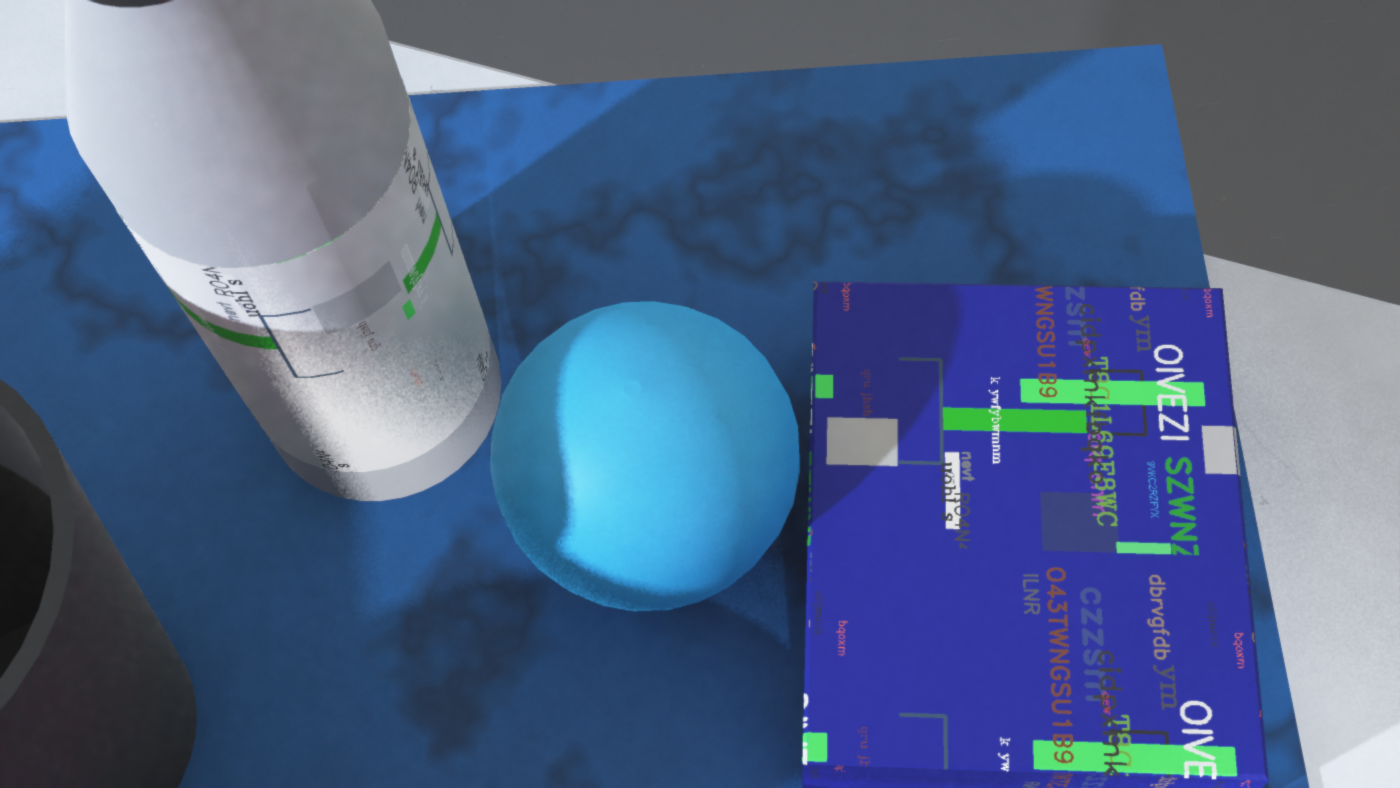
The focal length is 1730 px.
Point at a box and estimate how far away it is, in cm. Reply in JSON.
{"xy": [1026, 541], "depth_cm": 31.0}
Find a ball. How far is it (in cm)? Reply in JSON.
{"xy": [645, 456], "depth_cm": 29.1}
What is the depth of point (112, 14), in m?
0.229
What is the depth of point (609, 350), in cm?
29.9
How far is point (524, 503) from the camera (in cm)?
30.1
